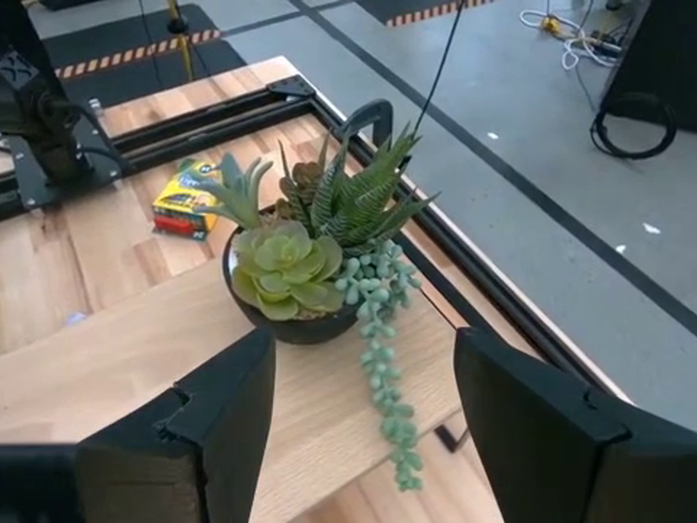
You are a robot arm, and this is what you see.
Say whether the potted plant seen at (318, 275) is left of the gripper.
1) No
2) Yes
2
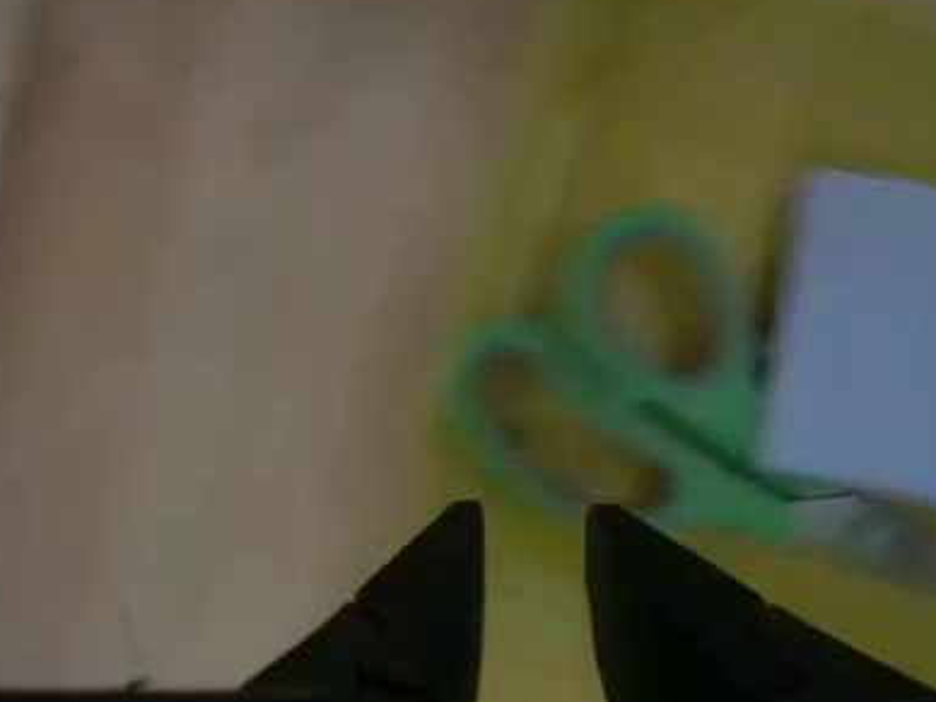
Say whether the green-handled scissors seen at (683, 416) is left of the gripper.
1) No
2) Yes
1
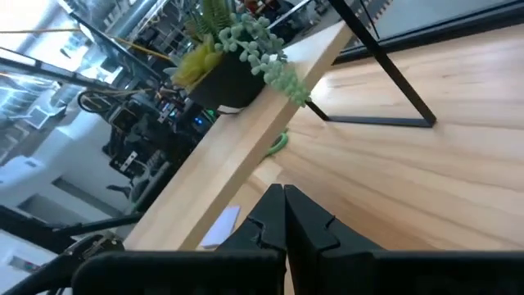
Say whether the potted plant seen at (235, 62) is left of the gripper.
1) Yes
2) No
1
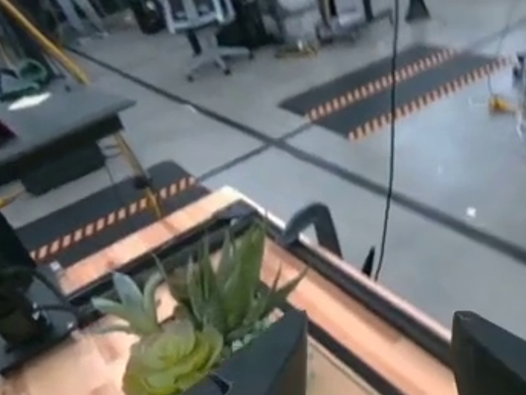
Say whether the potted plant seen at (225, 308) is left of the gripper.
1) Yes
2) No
1
